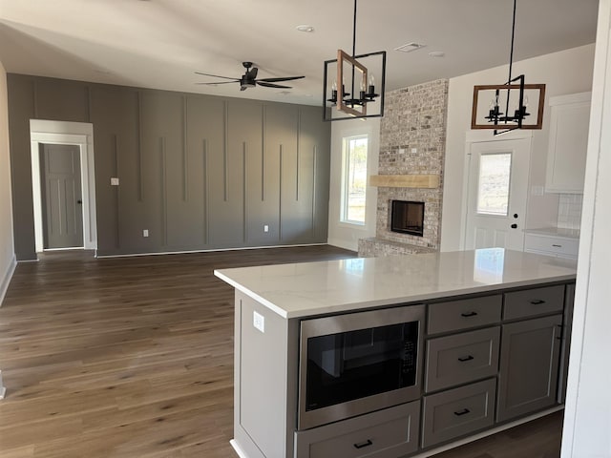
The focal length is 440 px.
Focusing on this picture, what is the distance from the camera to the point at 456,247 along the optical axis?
6762 millimetres

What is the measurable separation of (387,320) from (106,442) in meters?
1.69

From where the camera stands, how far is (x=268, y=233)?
9.41 m

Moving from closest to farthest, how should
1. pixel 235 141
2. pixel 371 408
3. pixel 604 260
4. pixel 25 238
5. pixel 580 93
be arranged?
pixel 604 260 < pixel 371 408 < pixel 580 93 < pixel 25 238 < pixel 235 141

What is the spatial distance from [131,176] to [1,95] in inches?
93.5

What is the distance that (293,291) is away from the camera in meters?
2.07

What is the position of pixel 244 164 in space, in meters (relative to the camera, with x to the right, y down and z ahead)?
(-1.24, -1.32, 8.97)

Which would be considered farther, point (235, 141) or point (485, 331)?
point (235, 141)

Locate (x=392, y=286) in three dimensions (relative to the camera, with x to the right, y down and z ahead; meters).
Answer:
(0.44, 0.29, 2.23)

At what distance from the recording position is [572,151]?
4.77m

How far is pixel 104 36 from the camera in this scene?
201 inches

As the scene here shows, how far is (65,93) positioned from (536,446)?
8.07 metres

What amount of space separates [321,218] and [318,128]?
6.61 ft

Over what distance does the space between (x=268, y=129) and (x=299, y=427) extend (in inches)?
310

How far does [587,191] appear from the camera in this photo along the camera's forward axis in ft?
4.28

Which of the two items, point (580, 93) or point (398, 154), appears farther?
point (398, 154)

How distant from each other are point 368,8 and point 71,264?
599 centimetres

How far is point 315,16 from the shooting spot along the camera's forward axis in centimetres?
435

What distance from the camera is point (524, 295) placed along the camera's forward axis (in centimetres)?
251

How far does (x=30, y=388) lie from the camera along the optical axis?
9.80 ft

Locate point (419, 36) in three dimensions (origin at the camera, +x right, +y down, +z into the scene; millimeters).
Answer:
(1263, -2129, 4863)

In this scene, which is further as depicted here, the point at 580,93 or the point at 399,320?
the point at 580,93

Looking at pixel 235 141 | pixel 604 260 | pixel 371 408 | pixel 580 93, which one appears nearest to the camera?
pixel 604 260
